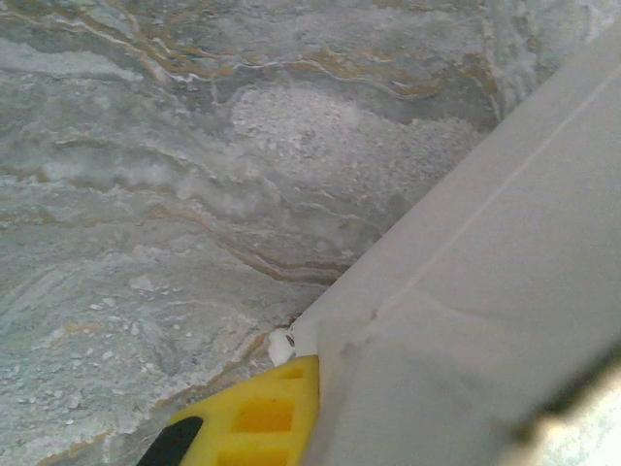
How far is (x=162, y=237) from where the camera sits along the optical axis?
7.10 inches

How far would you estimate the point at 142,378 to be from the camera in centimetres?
17.5

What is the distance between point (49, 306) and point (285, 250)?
109 millimetres

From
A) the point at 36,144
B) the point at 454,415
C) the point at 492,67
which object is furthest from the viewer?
the point at 492,67

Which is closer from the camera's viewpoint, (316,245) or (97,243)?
(97,243)

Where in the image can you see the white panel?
(485, 291)

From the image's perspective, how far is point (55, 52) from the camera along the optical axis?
6.75 inches

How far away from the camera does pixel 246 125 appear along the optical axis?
0.637 ft

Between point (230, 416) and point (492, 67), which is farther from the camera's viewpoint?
point (492, 67)

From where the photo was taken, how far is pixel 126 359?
17.3cm

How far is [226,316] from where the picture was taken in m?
0.187

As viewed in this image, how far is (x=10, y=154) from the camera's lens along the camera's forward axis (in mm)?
165

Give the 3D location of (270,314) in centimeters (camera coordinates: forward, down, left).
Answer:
(19.3, 4.1, 2.3)

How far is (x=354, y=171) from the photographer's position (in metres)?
0.209

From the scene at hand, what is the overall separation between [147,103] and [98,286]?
0.292ft

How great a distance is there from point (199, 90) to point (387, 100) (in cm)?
10.3

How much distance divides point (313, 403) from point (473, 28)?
0.252 metres

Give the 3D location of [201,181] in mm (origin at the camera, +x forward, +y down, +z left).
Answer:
(187, -26, 56)
